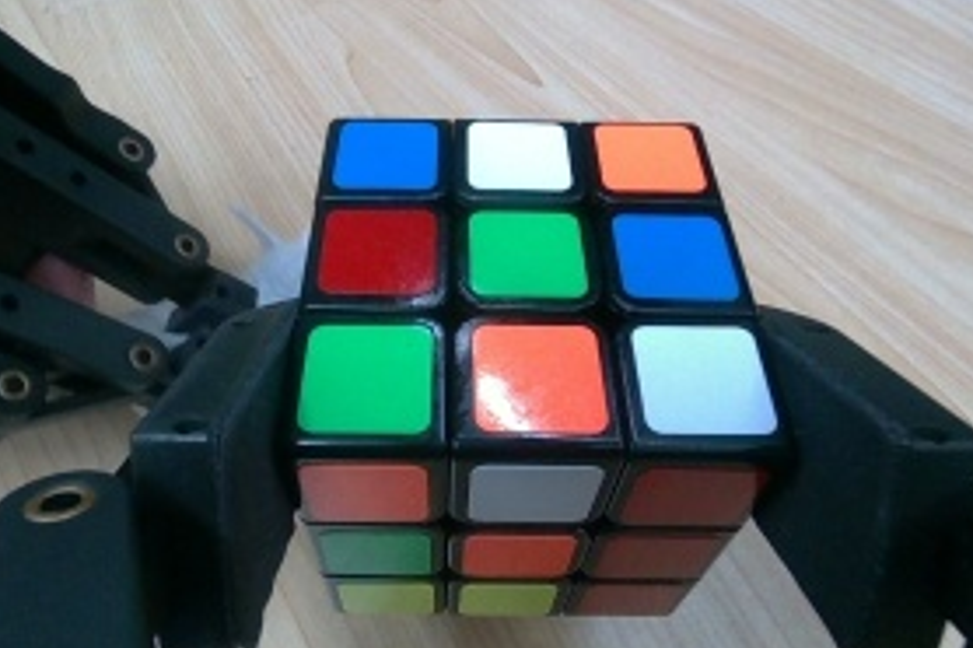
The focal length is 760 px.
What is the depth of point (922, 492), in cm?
6.2
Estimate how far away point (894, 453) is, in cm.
6.2
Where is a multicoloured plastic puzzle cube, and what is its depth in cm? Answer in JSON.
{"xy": [540, 429], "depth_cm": 7.3}
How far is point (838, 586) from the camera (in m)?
0.070
